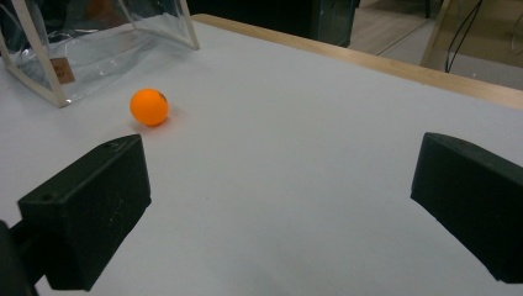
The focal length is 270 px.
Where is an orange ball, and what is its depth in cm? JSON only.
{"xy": [147, 105], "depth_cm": 28.4}
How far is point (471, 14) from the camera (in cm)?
115.1
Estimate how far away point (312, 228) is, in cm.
19.9
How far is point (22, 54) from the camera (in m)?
0.442
